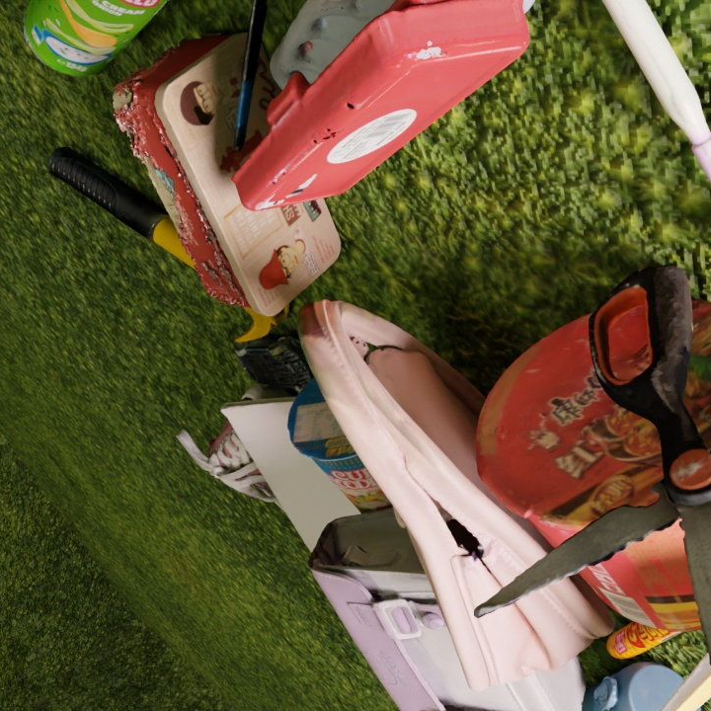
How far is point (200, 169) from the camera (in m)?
0.56
